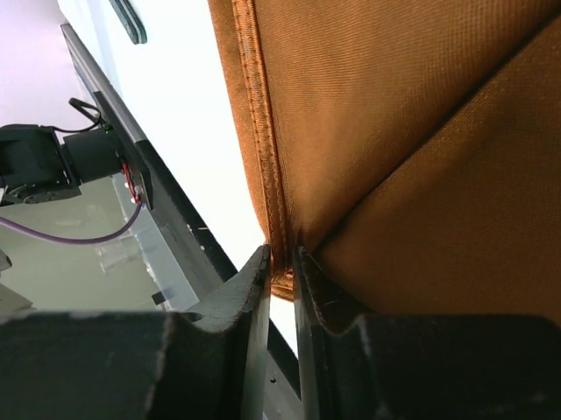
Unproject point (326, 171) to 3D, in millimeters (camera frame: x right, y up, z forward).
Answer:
(14, 14, 114)

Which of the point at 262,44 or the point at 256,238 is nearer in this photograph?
the point at 262,44

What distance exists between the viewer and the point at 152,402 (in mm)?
30

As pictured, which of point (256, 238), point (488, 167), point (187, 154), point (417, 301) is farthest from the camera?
point (187, 154)

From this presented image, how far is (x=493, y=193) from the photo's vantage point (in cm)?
7.2

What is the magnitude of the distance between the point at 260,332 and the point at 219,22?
105mm

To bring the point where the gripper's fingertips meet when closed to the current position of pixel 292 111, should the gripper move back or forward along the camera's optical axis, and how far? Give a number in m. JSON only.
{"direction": "back", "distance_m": 0.029}

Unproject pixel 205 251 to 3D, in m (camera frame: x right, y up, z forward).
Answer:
(-0.072, -0.036, 0.312)

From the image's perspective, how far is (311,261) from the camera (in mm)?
120

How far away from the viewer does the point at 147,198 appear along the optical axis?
0.420 meters

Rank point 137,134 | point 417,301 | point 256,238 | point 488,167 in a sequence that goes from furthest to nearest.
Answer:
point 137,134 → point 256,238 → point 417,301 → point 488,167

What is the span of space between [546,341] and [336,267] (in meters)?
0.099

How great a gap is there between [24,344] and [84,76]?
65.1 cm

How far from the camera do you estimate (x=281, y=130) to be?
12.9cm

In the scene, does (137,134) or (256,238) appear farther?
(137,134)

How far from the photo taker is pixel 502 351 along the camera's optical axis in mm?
32

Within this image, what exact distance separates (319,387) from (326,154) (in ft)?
0.238

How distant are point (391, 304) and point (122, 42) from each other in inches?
12.10

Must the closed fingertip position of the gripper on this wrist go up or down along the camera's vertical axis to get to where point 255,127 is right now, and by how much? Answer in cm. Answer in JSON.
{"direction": "up", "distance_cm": 5.0}

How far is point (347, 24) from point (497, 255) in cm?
6.6

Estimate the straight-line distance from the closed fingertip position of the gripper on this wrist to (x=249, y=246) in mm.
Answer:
69

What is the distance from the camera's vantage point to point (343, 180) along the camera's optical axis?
107mm

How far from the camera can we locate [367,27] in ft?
0.266

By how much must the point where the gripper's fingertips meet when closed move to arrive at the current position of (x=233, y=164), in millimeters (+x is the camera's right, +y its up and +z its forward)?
(-27, 43, 38)

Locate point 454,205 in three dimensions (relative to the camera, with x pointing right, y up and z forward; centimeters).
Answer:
(4.0, 0.2, 8.0)

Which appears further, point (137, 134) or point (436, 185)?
point (137, 134)

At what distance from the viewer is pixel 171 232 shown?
1.314 feet
